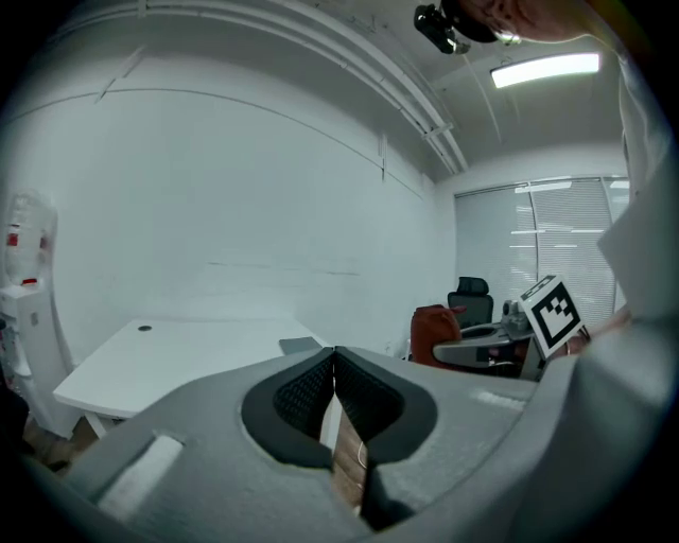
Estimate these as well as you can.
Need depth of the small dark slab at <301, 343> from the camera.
63.8 cm.
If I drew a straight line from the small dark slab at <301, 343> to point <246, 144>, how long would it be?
It comes to 117.4 cm.
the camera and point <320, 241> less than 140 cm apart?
Yes
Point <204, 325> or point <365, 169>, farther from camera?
Point <365, 169> sits farther back.
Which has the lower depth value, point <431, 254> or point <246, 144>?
Point <246, 144> is nearer.
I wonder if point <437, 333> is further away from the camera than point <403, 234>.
No
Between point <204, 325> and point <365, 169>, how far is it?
Roughly 169.0 cm.
